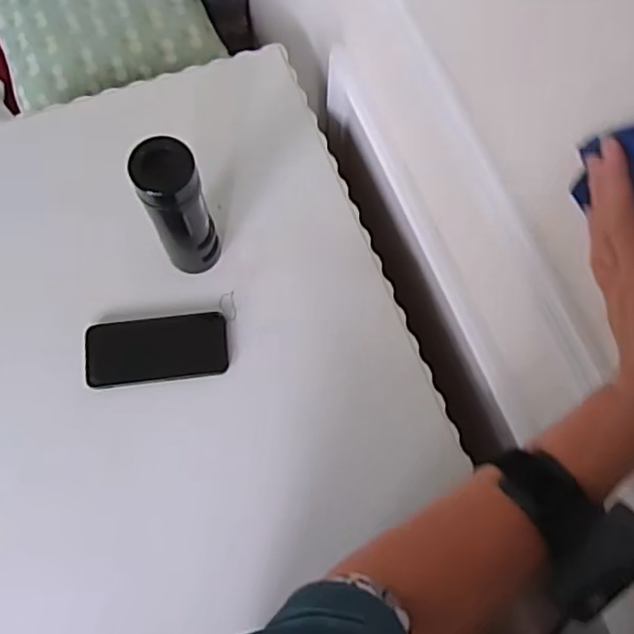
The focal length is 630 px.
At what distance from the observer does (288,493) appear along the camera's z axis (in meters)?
0.764

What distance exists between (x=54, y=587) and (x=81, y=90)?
2.738 ft

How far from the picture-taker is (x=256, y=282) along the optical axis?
82.4 centimetres

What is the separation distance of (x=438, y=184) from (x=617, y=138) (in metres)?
0.306

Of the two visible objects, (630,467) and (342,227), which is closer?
(630,467)

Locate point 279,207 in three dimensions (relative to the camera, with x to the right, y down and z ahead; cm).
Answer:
(-4.8, -14.6, 84.0)

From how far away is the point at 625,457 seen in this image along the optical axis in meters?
0.372

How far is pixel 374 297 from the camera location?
2.668ft

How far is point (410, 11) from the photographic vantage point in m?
0.602

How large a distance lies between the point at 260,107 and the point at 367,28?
0.677ft

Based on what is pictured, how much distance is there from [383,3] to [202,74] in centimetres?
35.7

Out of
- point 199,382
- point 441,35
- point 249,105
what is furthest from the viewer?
point 249,105

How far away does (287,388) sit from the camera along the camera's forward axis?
0.797 metres

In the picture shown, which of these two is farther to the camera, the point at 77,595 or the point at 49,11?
the point at 49,11

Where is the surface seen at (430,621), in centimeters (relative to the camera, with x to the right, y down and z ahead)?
(7.0, 18.6, 38.5)

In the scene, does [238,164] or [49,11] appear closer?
[238,164]

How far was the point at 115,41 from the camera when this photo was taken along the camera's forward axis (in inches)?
45.41

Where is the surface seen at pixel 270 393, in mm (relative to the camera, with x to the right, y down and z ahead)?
(-55, 96, 793)

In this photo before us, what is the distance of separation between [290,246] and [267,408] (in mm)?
214

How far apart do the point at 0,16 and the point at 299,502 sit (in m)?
1.126

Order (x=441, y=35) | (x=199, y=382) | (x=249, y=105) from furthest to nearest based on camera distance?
(x=249, y=105) → (x=199, y=382) → (x=441, y=35)

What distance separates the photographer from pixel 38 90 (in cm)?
117.1

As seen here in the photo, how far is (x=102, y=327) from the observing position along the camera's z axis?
791 millimetres
